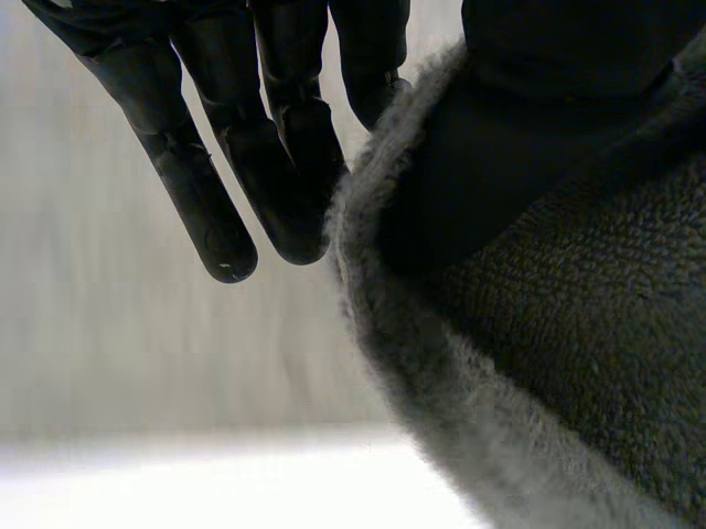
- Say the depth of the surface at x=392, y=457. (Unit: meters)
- The surface at x=392, y=457 sits about 0.558 m away.
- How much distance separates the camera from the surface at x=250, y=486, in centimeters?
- About 45.7 cm.
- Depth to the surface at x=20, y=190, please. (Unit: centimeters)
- I'd say 48.2 cm.
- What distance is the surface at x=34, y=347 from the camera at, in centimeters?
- That's 49.2 cm.
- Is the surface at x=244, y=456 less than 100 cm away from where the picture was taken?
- Yep
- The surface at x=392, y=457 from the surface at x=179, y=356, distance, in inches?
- approx 11.9 in
